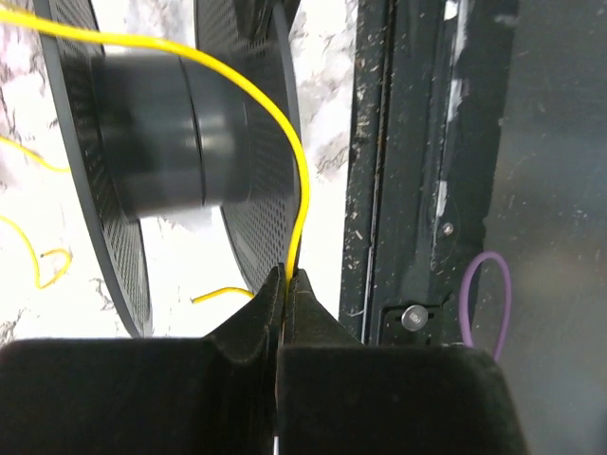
How far is the spool near [162, 142] from me, looking through this camera? Answer in a sentence.
The spool near [162, 142] has a depth from the camera of 156 mm.
Taking depth into account, what's the distance between the spool near [162, 142] and point [245, 168]? Answer in a sentence.
From the spool near [162, 142] to point [245, 168] it is 37 mm.
I want the one farther from the camera, point [245, 168] or point [554, 154]. Answer in a sentence.
Comparing point [554, 154] and point [245, 168], the more distant object is point [554, 154].
Which of point [124, 423] and point [48, 241] is at the front, depth-wise? Answer in a sentence.
When point [124, 423] and point [48, 241] are compared by distance to the camera, the closer is point [124, 423].
40 mm: is point [265, 437] farther than that from the camera?
Yes.
Compute the depth of point [428, 27] in camera coordinates. Answer in a sentence.
Along the camera's viewing axis, point [428, 27] is 335 mm out.
